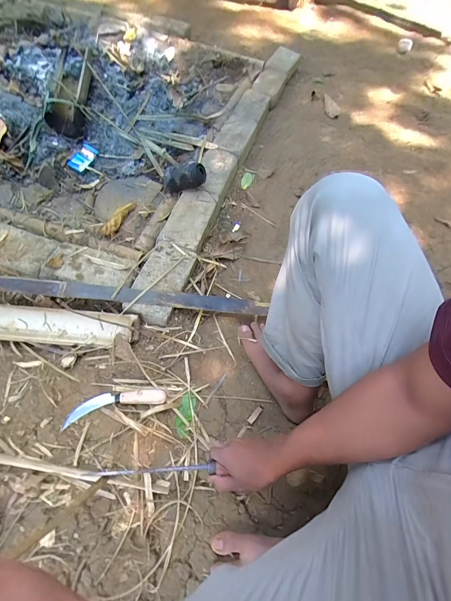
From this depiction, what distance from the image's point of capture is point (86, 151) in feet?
3.543

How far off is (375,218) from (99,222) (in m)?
0.705

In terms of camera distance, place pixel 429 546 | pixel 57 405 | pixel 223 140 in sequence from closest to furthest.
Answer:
pixel 429 546
pixel 57 405
pixel 223 140

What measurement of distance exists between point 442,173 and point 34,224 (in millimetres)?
1375

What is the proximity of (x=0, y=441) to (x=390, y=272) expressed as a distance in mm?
745

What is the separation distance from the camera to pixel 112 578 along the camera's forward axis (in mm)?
495

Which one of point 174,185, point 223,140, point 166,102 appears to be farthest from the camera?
point 166,102

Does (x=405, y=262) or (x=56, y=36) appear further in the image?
(x=56, y=36)

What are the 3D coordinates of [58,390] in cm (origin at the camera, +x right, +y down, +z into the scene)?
(-35.1, 18.9, 63.5)

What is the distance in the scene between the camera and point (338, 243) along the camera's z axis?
14.95 inches

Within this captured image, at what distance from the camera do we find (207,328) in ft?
2.360

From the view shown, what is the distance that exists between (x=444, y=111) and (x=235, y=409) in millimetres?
1591

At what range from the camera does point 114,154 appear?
1.101 meters

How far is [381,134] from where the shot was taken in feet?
3.968

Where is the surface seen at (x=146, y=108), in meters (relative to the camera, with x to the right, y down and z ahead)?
(-0.320, -0.773, 1.222)

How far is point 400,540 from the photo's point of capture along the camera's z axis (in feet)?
1.017

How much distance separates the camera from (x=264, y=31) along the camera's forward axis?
198.0 cm

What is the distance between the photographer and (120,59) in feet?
4.711

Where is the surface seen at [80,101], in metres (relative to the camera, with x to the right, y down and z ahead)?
(-0.501, -0.687, 1.046)

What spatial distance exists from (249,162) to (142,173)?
1.256 ft

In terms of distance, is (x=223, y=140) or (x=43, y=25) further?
(x=43, y=25)

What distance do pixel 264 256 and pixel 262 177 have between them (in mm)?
350

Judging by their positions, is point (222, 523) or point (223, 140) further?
point (223, 140)
